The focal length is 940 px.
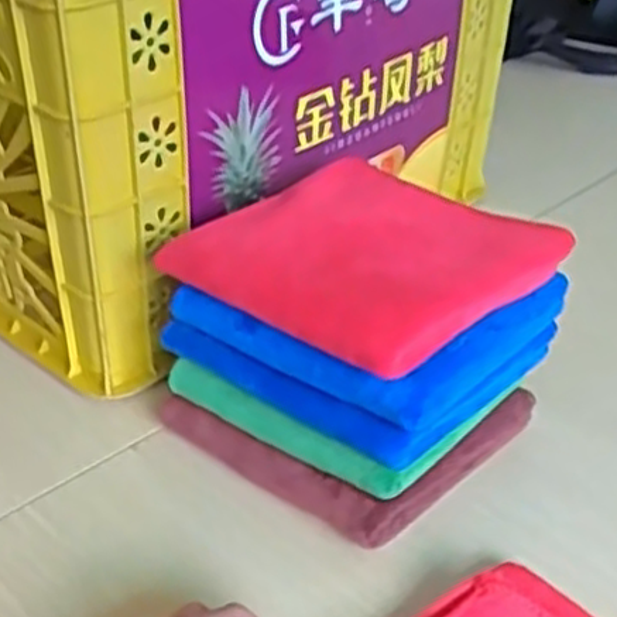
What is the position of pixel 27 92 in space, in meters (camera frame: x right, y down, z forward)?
(-0.160, -0.123, 0.531)

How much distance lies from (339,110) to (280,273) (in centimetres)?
22.5

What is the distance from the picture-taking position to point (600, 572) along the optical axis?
51.9 centimetres

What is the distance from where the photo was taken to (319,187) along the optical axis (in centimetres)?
60.1

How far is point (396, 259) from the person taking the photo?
1.699ft

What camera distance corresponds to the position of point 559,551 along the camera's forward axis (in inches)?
20.81

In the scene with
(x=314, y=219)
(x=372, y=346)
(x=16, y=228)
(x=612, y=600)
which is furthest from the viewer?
(x=16, y=228)

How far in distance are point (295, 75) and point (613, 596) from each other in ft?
1.239

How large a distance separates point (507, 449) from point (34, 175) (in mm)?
337

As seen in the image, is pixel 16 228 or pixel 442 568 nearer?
pixel 442 568

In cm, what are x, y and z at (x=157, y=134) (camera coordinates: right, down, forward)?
(-9.2, -10.4, 56.9)

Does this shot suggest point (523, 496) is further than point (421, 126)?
No

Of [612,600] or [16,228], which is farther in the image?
[16,228]

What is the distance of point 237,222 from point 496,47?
0.409 meters

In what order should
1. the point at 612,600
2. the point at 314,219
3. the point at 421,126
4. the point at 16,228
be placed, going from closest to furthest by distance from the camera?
1. the point at 612,600
2. the point at 314,219
3. the point at 16,228
4. the point at 421,126

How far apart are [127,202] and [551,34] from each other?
1001mm

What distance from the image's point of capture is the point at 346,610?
48.4 cm

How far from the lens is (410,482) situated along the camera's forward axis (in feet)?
1.677

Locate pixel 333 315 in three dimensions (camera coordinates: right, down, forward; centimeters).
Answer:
(1.2, 0.4, 47.4)

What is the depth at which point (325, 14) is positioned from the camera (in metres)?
0.653

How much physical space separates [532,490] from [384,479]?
0.372 ft

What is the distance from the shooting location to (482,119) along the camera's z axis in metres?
0.879

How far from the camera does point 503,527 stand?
0.542 meters
